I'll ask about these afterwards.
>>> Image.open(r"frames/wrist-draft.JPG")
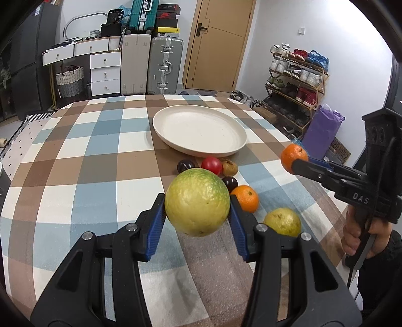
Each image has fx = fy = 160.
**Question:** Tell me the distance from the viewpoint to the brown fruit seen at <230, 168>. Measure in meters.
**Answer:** Close to 0.282 m.

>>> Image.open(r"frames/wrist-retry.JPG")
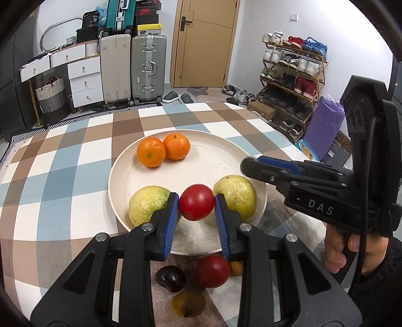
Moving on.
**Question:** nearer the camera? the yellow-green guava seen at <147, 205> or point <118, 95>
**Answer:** Looks like the yellow-green guava seen at <147, 205>.

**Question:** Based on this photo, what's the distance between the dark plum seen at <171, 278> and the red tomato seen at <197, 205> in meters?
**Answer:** Close to 0.088 m.

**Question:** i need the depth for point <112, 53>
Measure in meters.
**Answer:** Its depth is about 1.189 m.

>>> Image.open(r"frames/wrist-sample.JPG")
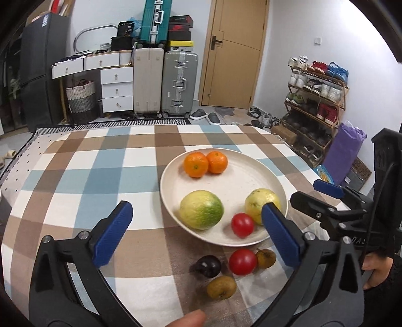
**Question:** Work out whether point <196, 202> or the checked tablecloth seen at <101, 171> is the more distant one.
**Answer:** I think the checked tablecloth seen at <101, 171>.

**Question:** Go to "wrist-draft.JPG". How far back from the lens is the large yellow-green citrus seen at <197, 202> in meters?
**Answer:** Its depth is about 0.091 m.

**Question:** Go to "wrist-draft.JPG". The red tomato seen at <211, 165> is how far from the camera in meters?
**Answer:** 0.274 m, roughly.

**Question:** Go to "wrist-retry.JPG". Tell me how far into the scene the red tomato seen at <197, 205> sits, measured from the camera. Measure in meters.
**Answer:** Looks like 0.117 m.

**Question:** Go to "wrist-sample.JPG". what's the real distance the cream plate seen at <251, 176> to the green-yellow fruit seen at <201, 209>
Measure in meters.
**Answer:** Approximately 0.186 m.

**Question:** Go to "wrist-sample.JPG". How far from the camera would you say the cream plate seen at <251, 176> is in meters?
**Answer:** Depth: 0.336 m.

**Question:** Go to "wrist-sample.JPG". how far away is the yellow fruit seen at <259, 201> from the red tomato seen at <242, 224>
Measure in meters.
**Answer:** Just about 0.043 m.

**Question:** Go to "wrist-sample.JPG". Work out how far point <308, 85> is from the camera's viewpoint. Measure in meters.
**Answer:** It's roughly 1.324 m from the lens.

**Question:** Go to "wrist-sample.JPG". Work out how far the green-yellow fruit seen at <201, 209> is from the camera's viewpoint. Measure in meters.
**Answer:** About 0.194 m.

